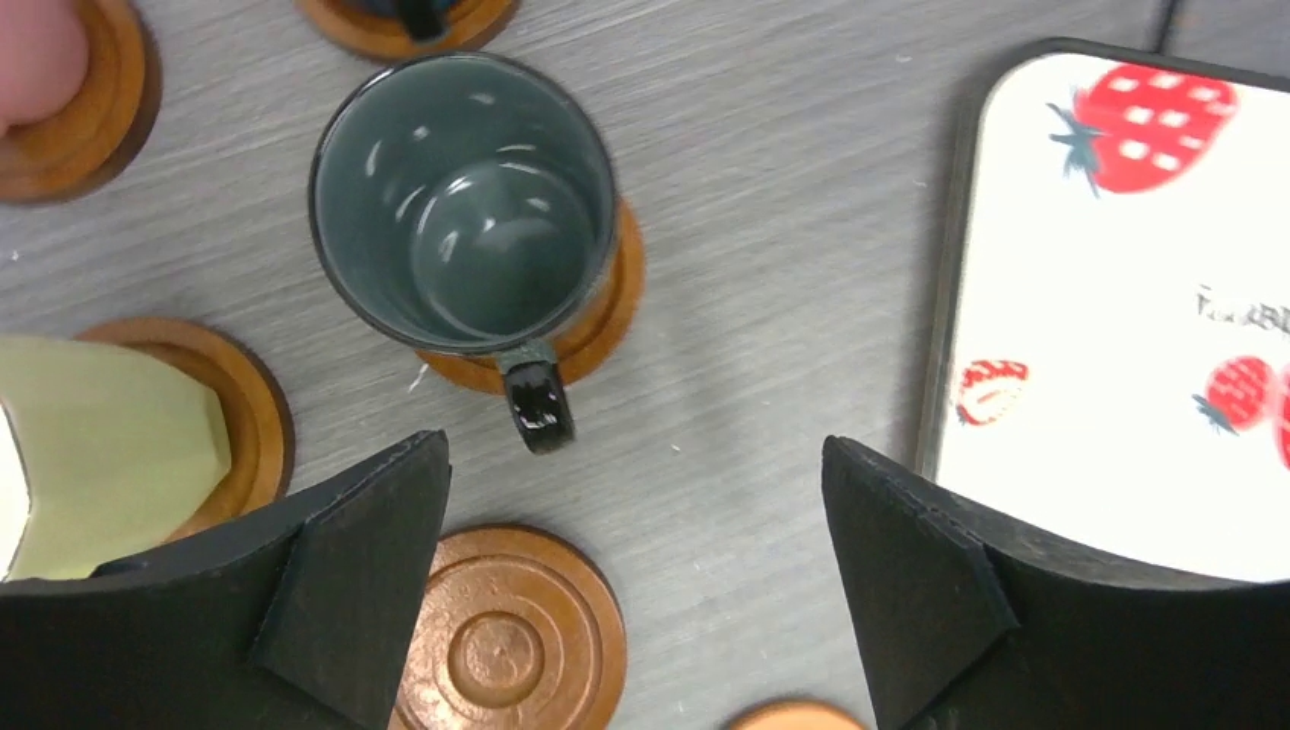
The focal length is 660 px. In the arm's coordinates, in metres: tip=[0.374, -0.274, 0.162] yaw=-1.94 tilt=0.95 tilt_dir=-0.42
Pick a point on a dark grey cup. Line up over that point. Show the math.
Dark grey cup: at (463, 193)
Spot straight below the gripper: (615, 435)
Gap right in the image ≈ -0.063 m
Gap up in the image ≈ 0.099 m
Image right, in the arm's axes = (cos(yaw), sin(yaw)) = (cos(-1.94), sin(-1.94)) = (-0.361, -0.933)
Image up, in the arm's axes = (-sin(yaw), cos(yaw)) = (0.933, -0.361)
Move = gap right * image right + gap up * image up = -0.063 * (-0.361, -0.933) + 0.099 * (0.933, -0.361) = (0.115, 0.023) m
New position = tip + move = (0.374, -0.274) + (0.115, 0.023) = (0.489, -0.251) m
Length of the move = sqrt(0.115^2 + 0.023^2) = 0.117 m
Lined up before the move (within 0.02 m)? 0.117 >= 0.02, so no
